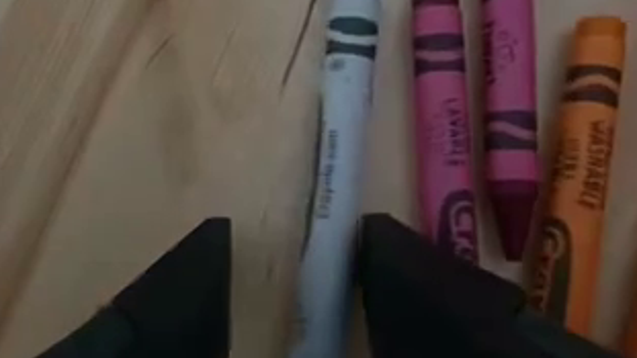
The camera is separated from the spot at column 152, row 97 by 11.0 cm.
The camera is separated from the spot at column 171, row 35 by 11.1 cm.
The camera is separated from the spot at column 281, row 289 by 10.8 cm.
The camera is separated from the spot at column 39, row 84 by 10.8 cm.
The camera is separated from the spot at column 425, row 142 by 10.9 cm.
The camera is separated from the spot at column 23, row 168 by 10.6 cm.
